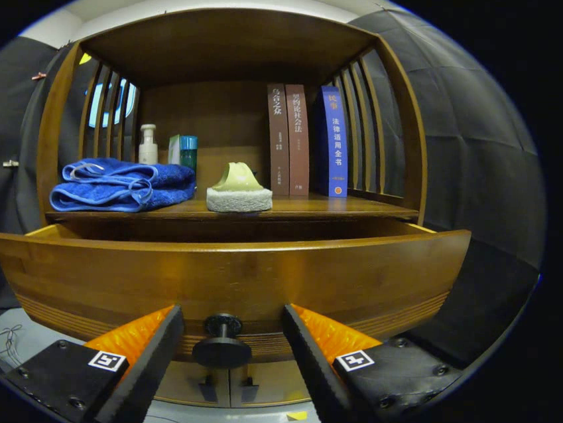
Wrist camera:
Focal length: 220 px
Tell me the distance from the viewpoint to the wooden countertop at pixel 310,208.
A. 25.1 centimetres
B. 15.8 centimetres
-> A. 25.1 centimetres
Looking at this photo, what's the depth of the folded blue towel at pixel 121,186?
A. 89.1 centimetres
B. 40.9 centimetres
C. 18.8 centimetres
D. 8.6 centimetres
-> C. 18.8 centimetres
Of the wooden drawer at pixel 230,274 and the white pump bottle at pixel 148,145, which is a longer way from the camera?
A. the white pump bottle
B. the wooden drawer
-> A. the white pump bottle
